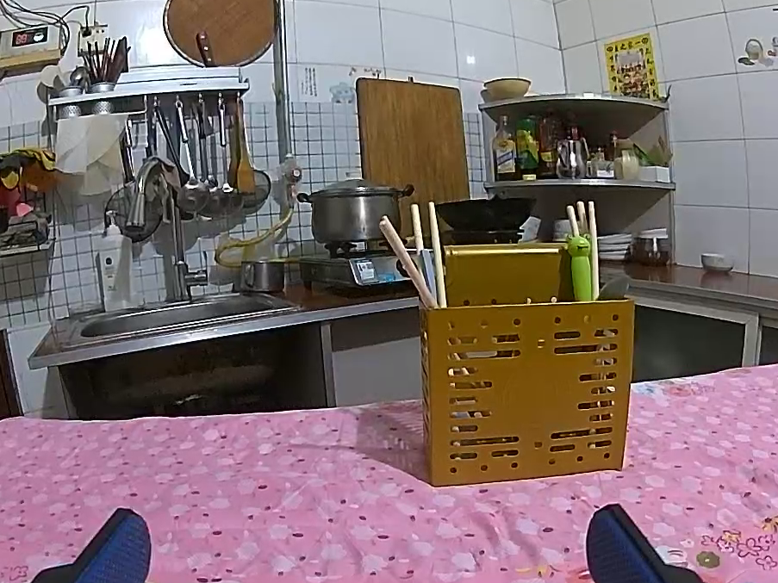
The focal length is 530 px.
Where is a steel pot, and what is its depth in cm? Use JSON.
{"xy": [348, 210], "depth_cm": 133.9}
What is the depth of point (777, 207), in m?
1.34
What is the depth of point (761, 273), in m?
1.46
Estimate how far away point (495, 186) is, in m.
1.92
